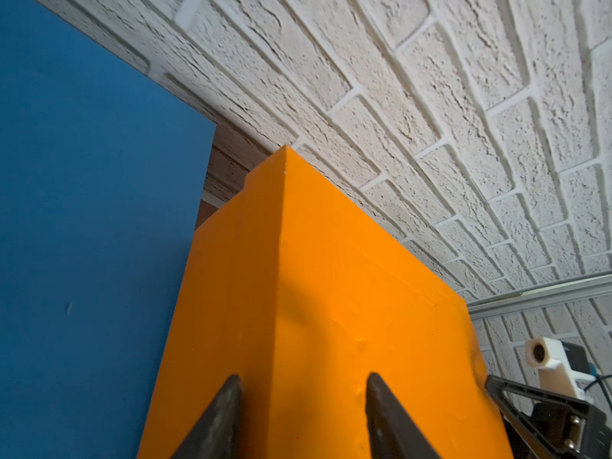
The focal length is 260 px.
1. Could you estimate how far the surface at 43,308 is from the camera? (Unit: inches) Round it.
about 6 inches
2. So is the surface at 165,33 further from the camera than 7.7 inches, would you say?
yep
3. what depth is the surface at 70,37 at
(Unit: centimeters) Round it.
about 22 centimeters
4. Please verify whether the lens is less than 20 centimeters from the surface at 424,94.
nope
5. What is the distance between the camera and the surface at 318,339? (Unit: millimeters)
about 107 millimeters
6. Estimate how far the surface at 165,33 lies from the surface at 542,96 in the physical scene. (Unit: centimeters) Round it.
about 42 centimeters
